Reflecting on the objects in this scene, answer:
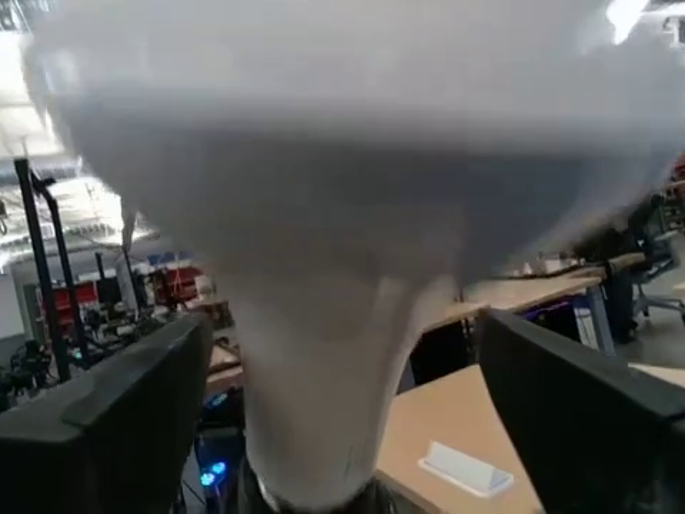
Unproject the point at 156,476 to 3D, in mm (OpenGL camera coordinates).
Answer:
(-30, -35, -71)

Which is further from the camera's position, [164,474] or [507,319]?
[507,319]

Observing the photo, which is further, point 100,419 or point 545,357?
point 545,357

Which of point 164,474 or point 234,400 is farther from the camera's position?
point 234,400

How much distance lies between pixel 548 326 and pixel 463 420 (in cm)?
182.5

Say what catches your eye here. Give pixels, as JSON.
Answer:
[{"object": "dark socket", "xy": [368, 501]}]

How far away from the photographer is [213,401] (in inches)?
95.81

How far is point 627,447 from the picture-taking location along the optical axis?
0.222 feet

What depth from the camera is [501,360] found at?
98 millimetres

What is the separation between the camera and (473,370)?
1.359m

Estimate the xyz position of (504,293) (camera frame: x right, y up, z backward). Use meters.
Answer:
(0.862, -0.195, -2.534)

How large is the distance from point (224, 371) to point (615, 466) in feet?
6.518

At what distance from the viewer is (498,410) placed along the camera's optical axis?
9.9cm

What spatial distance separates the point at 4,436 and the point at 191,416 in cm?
3.9

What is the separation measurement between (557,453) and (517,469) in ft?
2.746

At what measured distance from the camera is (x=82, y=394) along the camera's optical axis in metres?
0.061

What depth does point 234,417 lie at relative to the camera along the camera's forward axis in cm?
222.5

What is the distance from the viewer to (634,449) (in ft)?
0.218
